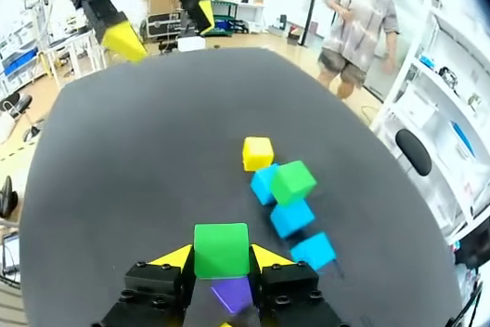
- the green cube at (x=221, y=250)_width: 28 mm
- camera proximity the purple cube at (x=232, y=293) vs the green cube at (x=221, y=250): The green cube
